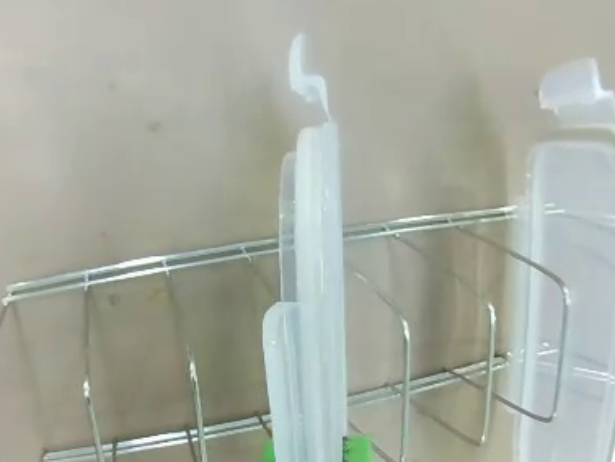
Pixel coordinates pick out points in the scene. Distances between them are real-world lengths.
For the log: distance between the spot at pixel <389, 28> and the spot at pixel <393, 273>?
125 mm
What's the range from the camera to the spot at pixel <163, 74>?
254 mm
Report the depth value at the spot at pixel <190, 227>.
268 mm
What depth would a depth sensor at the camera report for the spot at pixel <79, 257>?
254 mm
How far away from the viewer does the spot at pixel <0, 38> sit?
228 mm
